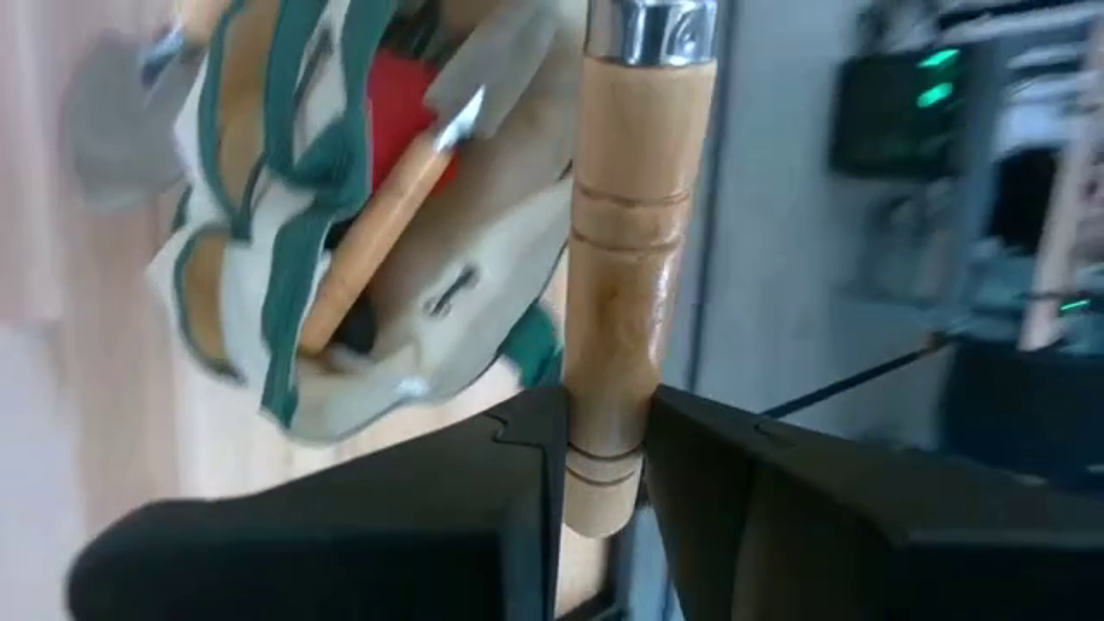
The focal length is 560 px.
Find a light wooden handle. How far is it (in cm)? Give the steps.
Pixel: (382, 223)
Edges: (349, 231), (385, 256)
Apparent size = √((385 - 349)² + (256 - 231)²) = 44 px
Physical size ≈ 1.6 cm
Depth = focal length · physical size / apparent size = 560 · 1.6 / 44 = 20.4 cm
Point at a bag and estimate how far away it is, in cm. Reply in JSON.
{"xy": [273, 138], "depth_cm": 16.2}
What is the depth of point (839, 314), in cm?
296.2
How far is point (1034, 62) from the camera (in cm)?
245.2
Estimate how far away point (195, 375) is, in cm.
26.4
